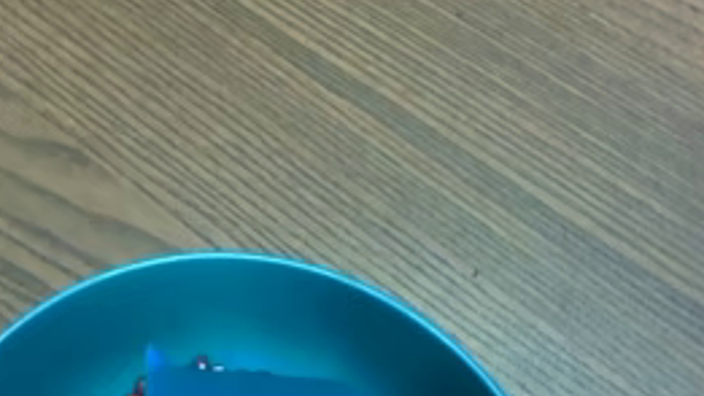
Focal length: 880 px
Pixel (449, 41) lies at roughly 15 inches from the camera.
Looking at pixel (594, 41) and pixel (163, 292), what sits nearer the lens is pixel (163, 292).
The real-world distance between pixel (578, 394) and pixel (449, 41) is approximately 6 inches.
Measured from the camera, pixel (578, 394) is 13 inches away.
